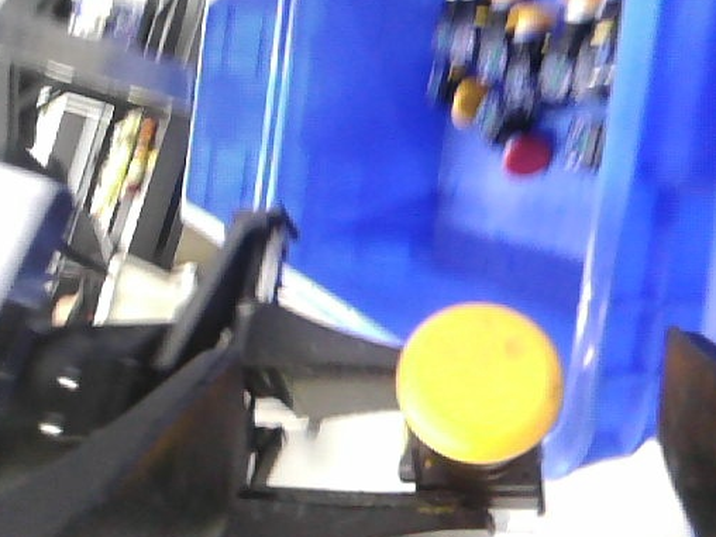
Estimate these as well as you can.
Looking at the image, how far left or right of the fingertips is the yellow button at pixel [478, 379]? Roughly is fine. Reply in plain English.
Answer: 6 mm right, approximately.
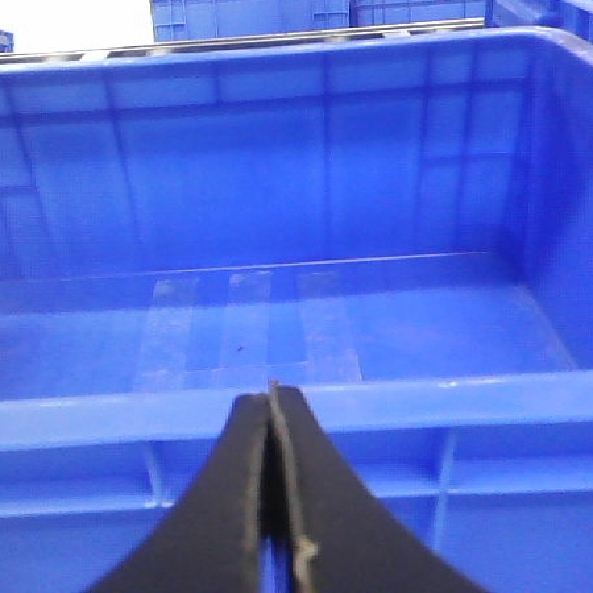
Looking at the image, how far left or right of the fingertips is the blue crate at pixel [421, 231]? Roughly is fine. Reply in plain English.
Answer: 112 mm right, approximately.
